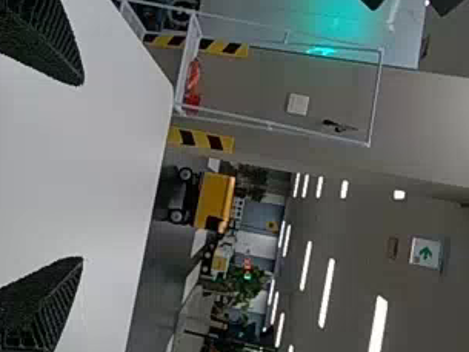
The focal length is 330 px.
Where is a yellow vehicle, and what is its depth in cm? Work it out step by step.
Position in the image: (203, 211)
Opposite edges: (197, 226), (208, 172)
Size in pixels = √((208 - 197)² + (226 - 172)²) = 55 px
True size ≈ 69.5 cm
Distance from the camera = focal length · true size / size in pixels = 330 · 69.5 / 55 = 417.0 cm
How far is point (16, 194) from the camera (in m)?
0.257
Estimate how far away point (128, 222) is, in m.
0.513
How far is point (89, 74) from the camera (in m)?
0.332
